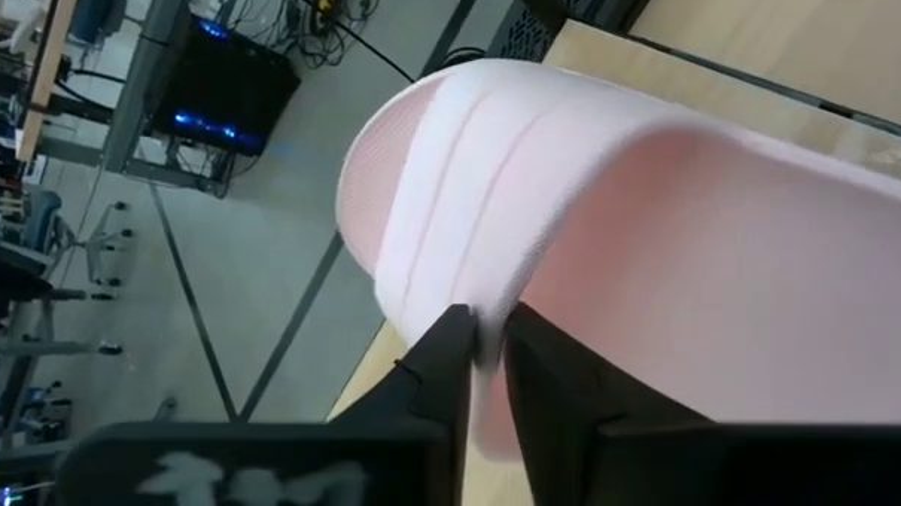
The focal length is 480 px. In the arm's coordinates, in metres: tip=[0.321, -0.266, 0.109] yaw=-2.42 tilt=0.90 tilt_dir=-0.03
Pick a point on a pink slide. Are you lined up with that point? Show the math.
Pink slide: at (706, 246)
Where the gripper would land if lowered straight down: (603, 329)
Offset right in the picture ~ 0.030 m
Offset up in the picture ~ 0.024 m
Picture right, in the arm's axes = (cos(yaw), sin(yaw)) = (cos(-2.42), sin(-2.42)) = (-0.751, -0.661)
Picture up, in the arm's axes = (-sin(yaw), cos(yaw)) = (0.661, -0.751)
Move = offset right * picture right + offset up * picture up = 0.030 * (-0.751, -0.661) + 0.024 * (0.661, -0.751) = (-0.007, -0.038) m
Goal = tip + move = (0.321, -0.266) + (-0.007, -0.038) = (0.314, -0.304) m
Length of the move = sqrt((-0.007)**2 + (-0.038)**2) = 0.039 m
Lined up (within 0.02 m)? 0.039 >= 0.02, so no
